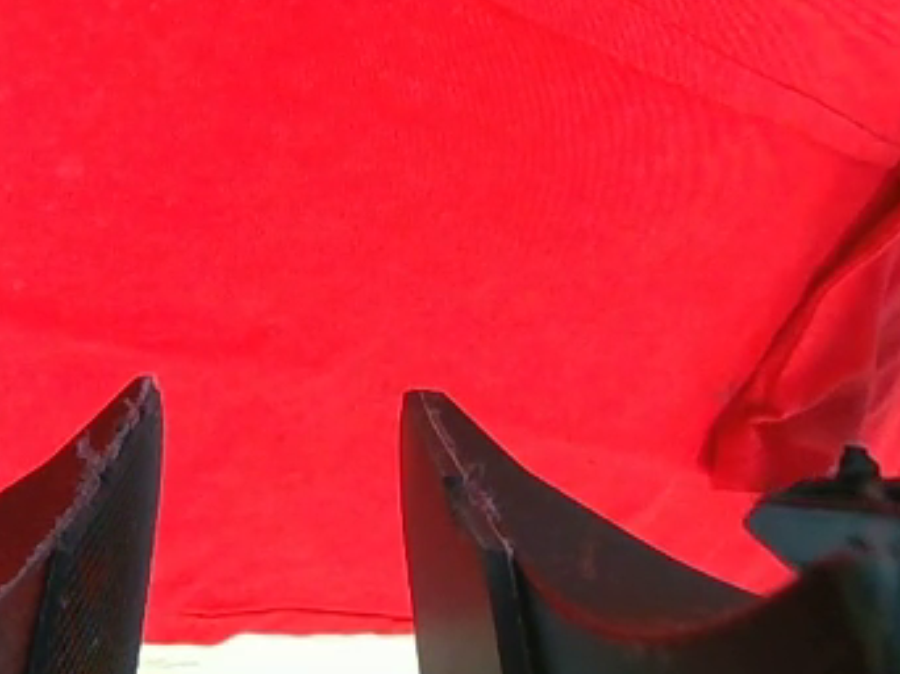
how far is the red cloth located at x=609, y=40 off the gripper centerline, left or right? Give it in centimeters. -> right by 8.2
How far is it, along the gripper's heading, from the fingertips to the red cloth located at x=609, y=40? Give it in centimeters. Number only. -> 13.5
